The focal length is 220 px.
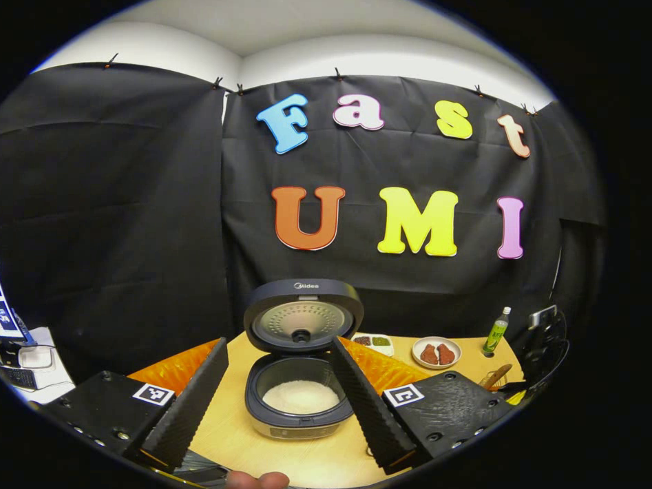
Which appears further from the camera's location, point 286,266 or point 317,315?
point 286,266

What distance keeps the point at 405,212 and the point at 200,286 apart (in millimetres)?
974

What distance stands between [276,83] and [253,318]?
4.006ft

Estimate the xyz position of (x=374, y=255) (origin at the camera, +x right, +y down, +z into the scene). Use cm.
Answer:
(20.1, 4.8, 88.3)

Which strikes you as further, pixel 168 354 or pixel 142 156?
pixel 168 354

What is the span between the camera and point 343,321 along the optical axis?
396 mm

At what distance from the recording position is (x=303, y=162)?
2.957ft

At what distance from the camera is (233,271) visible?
3.301 feet

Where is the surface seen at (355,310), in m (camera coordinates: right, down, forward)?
(0.053, 0.126, 0.359)

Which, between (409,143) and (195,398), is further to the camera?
(409,143)

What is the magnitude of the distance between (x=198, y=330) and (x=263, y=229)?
0.660 m

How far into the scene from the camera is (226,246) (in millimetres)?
995

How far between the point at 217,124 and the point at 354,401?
1222mm

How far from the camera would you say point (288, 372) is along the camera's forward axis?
431mm

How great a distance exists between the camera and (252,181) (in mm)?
938

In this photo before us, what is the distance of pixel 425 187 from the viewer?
2.654ft

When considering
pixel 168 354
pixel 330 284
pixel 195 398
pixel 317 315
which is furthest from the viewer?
pixel 168 354

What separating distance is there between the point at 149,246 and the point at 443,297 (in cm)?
121.4

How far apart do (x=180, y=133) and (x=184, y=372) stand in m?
1.044

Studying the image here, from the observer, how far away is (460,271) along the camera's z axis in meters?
0.768

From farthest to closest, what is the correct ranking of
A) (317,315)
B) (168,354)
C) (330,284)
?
(168,354), (317,315), (330,284)

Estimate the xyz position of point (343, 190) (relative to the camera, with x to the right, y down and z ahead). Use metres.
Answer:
(0.079, -0.252, 0.884)

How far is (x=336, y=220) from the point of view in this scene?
0.905 metres
